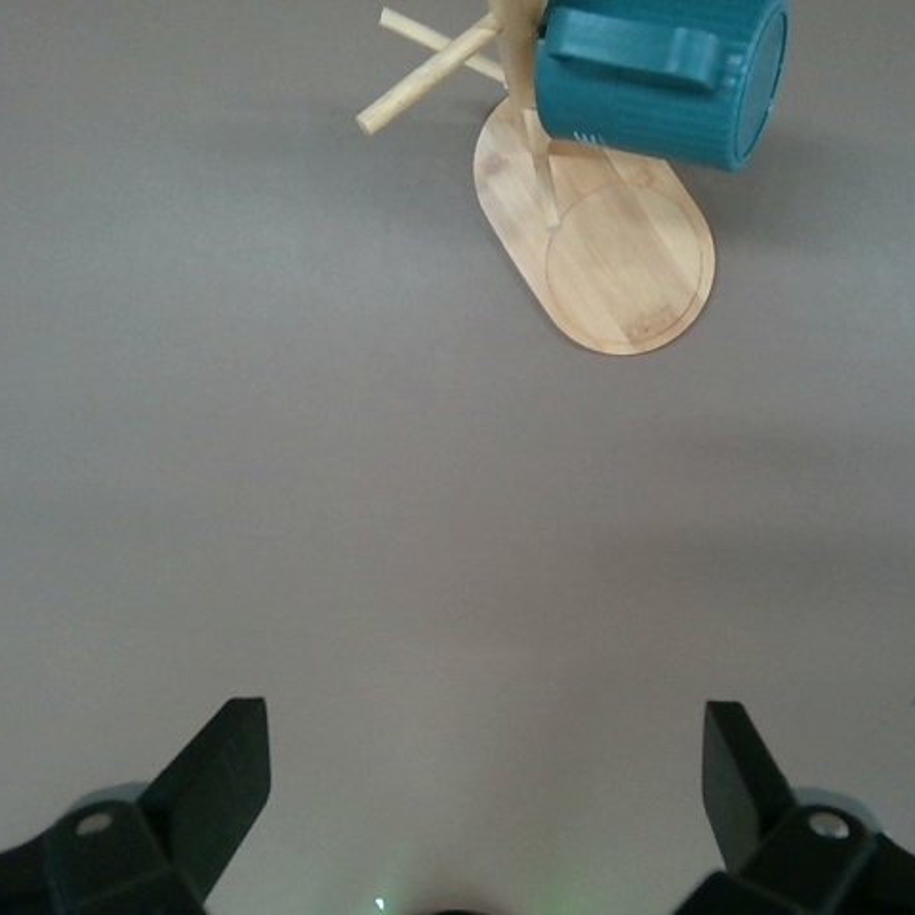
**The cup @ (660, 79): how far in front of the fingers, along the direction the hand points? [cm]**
16.4

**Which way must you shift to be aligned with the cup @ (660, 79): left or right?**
right

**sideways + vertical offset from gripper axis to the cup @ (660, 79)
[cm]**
6.4 right and 21.1 up

